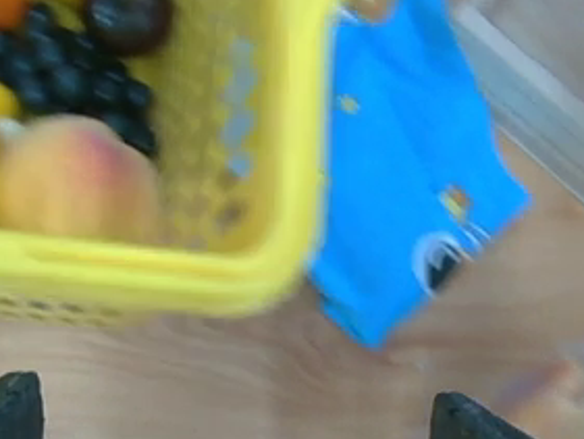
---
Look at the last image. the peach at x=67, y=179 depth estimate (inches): 13
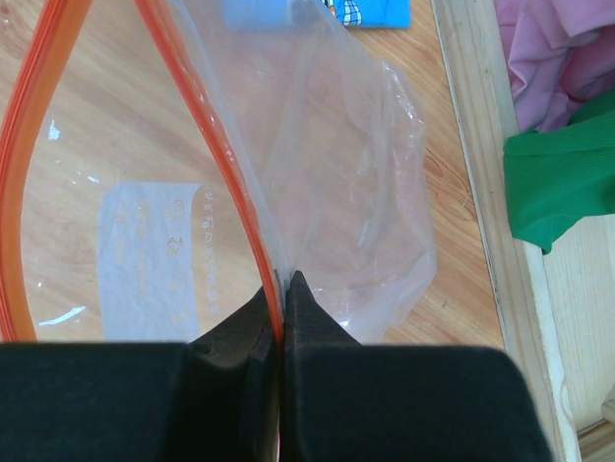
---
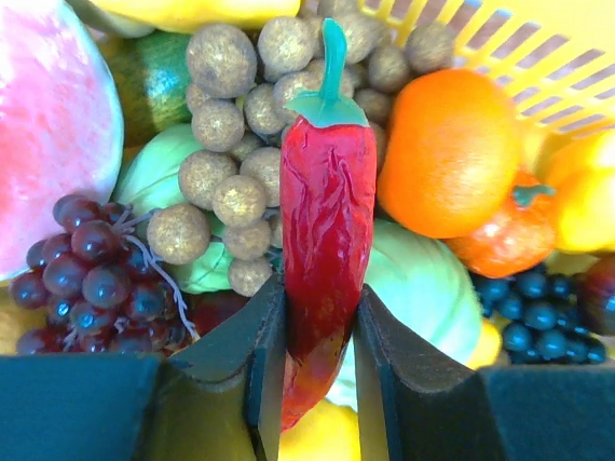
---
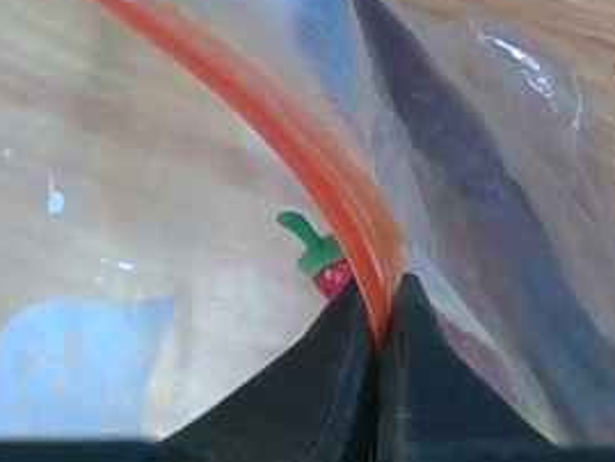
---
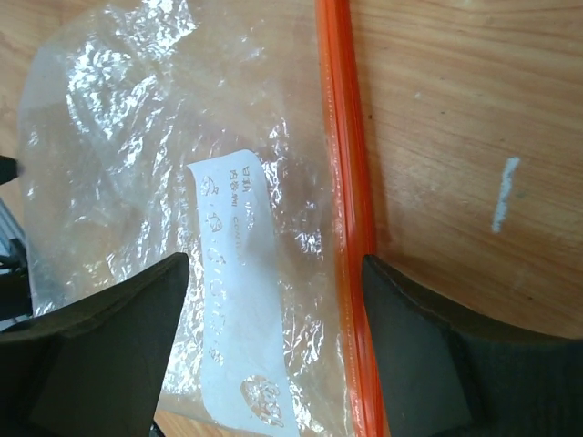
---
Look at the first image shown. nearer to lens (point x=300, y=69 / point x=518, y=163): point x=300, y=69
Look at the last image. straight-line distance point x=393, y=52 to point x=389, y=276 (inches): 3
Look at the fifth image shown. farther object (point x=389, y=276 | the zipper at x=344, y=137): zipper at x=344, y=137
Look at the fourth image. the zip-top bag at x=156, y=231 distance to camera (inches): 15
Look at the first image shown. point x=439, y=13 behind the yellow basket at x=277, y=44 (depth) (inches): 10
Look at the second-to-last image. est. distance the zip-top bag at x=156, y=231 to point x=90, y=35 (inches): 3
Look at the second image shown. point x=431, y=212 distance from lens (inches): 14
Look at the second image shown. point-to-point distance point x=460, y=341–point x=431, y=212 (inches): 5
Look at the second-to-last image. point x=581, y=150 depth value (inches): 14
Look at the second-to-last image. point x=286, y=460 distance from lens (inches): 3
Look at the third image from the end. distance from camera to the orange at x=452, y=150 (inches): 7
